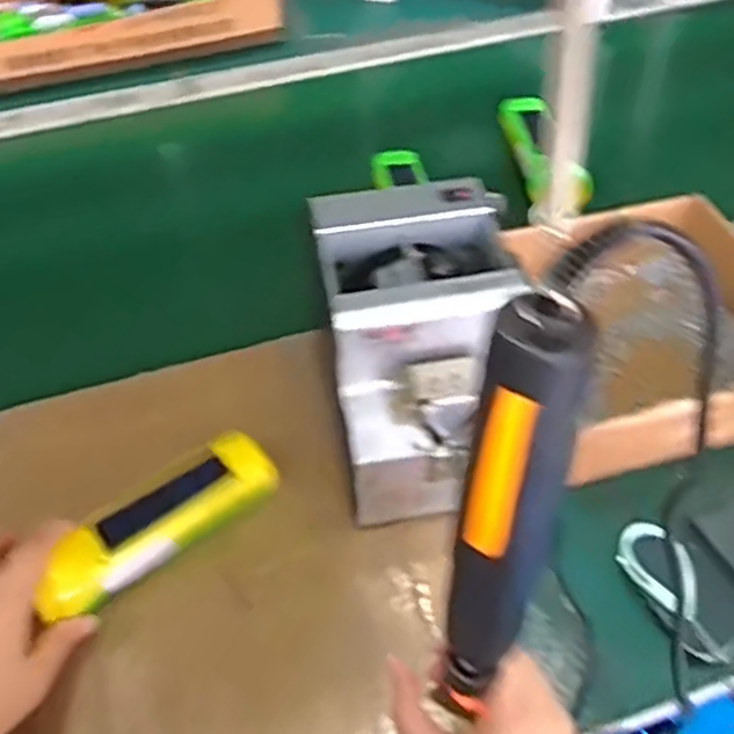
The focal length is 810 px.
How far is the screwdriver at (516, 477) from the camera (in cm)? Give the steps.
Opposite edges: (555, 291), (467, 717)
Physical size across the line of sight ≈ 17.3 cm
Apparent size = √((555 − 467)² + (717 − 291)²) = 435 px
Distance = focal length × physical size ÷ apparent size = 810 × 17.3 ÷ 435 = 32.2 cm
